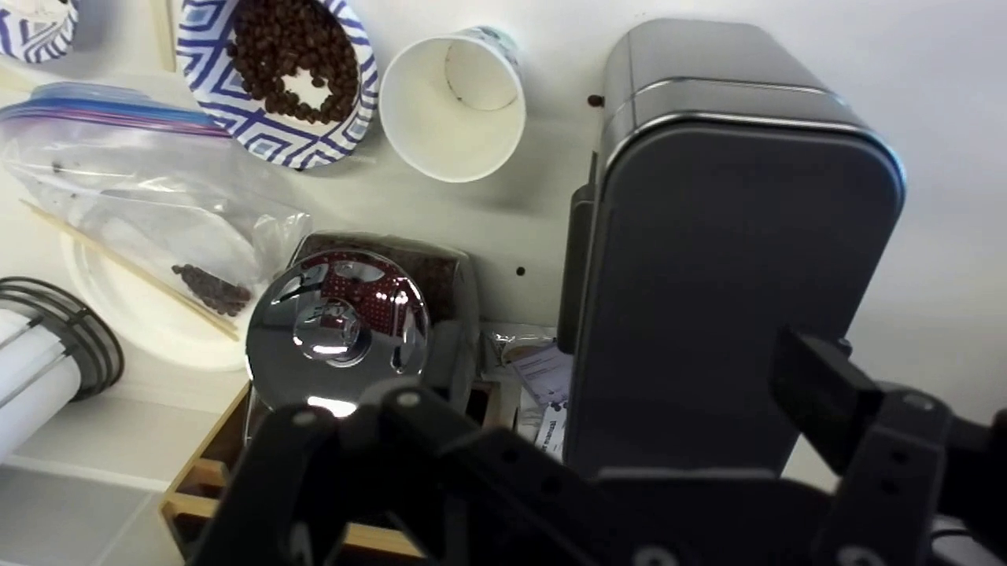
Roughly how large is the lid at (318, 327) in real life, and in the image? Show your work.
Physical size ≈ 12.4 cm
Opposite edges: (247, 331), (429, 323)
Apparent size = √((429 − 247)² + (331 − 323)²) = 182 px
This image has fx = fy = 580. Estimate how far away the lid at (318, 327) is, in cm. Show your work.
Distance from the camera = focal length × physical size ÷ apparent size = 580 × 12.4 ÷ 182 = 39.5 cm
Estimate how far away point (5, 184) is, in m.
0.565
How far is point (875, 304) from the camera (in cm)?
49.4
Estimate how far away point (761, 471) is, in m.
0.318
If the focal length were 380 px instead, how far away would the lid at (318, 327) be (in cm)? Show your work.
Distance from the camera = focal length × physical size ÷ apparent size = 380 × 12.4 ÷ 182 = 25.9 cm
